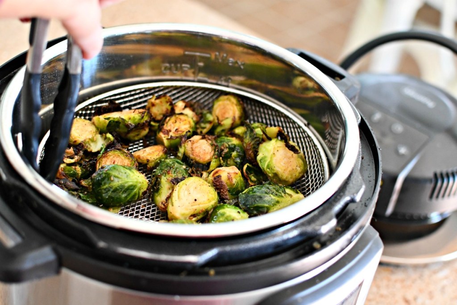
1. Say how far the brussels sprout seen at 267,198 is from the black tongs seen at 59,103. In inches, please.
6.1
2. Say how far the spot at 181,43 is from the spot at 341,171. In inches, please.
7.8
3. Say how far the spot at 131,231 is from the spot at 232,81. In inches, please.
9.0
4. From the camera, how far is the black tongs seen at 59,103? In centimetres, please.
43.7
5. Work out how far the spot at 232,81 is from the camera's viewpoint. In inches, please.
23.3
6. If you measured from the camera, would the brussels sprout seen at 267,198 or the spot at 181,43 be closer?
brussels sprout seen at 267,198
